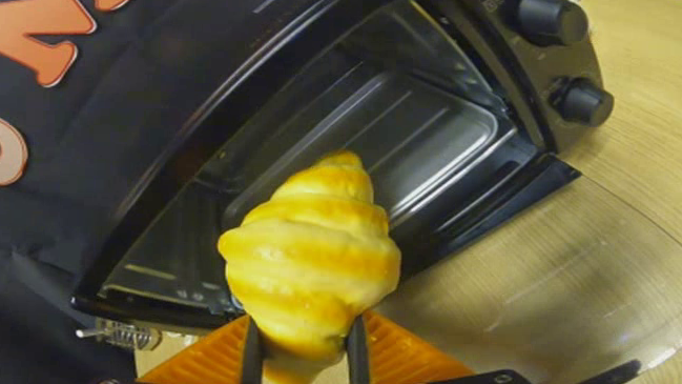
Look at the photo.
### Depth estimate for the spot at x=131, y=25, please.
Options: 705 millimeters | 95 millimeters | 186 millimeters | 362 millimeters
362 millimeters

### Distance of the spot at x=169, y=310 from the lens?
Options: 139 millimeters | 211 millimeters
211 millimeters

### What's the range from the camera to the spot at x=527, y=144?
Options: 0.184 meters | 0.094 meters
0.184 meters

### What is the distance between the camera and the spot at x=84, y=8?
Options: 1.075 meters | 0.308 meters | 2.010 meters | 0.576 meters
0.308 meters

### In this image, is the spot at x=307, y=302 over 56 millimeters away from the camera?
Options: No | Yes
Yes

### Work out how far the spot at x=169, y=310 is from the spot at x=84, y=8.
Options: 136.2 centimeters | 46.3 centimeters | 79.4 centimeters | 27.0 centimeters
46.3 centimeters

